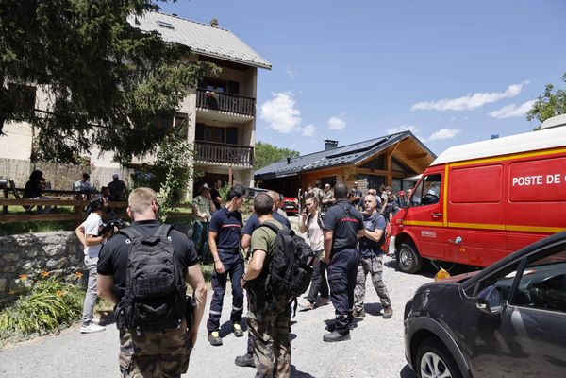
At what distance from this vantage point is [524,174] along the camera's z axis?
5902mm

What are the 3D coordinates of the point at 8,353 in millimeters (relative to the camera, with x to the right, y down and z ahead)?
(-3335, 2003, 4469)

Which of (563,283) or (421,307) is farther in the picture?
(421,307)

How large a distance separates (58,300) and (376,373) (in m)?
4.66

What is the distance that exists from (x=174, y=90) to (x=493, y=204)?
6.95 metres

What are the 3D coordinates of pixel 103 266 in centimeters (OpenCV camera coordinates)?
(-114, 49, 233)

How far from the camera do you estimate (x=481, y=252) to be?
6.55 metres

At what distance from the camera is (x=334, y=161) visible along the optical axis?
1975 cm

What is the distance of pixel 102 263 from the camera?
2.33 m

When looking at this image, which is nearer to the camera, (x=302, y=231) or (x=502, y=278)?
(x=502, y=278)

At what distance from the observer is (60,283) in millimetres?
6109

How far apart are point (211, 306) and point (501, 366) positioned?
3.27m

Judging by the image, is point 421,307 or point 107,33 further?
point 107,33

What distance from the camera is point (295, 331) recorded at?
5.00 m

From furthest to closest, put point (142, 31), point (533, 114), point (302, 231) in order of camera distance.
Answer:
point (533, 114) → point (142, 31) → point (302, 231)

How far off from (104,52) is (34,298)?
4.33 metres

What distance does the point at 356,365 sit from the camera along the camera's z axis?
12.9 feet

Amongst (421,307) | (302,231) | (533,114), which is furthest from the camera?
(533,114)

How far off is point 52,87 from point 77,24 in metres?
1.72

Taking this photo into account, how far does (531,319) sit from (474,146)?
17.8 ft

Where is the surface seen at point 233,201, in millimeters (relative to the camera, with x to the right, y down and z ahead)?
(-645, 166, 4785)

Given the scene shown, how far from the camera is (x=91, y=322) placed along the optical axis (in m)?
5.15

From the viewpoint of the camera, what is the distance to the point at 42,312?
5223 mm
